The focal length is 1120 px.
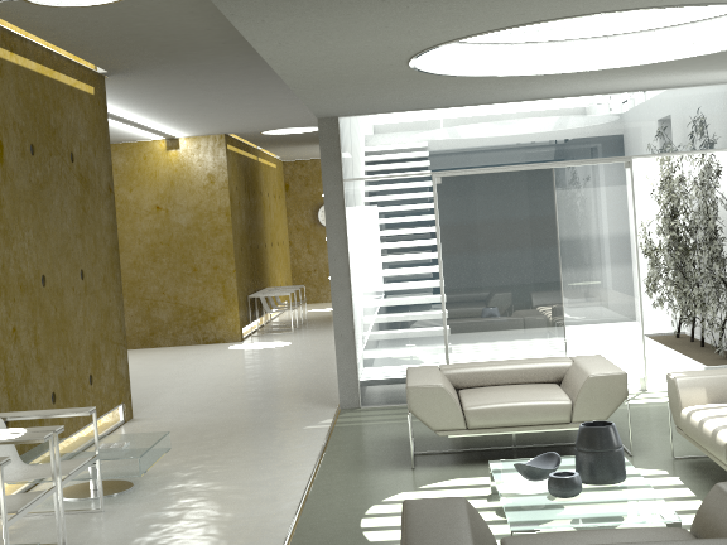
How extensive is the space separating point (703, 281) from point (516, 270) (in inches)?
75.6

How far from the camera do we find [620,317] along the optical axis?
10.2m

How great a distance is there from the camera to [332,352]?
15.2 metres

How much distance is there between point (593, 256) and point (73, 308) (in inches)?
182

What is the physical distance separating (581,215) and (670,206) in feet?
7.82

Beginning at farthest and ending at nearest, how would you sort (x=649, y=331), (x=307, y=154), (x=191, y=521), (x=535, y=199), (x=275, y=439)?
(x=307, y=154) > (x=649, y=331) > (x=535, y=199) > (x=275, y=439) > (x=191, y=521)

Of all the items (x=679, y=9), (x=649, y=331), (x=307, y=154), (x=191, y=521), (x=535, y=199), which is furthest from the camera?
(x=307, y=154)

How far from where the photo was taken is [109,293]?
33.5 ft

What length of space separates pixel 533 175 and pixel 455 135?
0.80 metres

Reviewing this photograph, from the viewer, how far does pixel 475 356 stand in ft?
33.8

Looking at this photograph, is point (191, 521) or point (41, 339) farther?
point (41, 339)

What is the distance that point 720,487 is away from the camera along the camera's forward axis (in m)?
4.38

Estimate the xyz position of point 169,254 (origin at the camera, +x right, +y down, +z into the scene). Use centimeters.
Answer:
(-307, -29, 1762)

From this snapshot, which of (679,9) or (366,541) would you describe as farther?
(679,9)

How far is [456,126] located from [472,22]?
4353 mm

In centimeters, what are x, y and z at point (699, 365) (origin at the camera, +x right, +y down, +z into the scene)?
(311, 86, 1053)

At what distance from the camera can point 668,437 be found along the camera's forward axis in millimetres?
8131

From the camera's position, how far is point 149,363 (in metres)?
15.4

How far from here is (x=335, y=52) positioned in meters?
6.52

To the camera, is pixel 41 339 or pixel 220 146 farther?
pixel 220 146

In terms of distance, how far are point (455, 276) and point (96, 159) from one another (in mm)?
3446

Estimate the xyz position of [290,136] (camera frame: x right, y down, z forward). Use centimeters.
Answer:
(-125, -233, 1915)

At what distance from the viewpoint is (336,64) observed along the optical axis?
7030mm
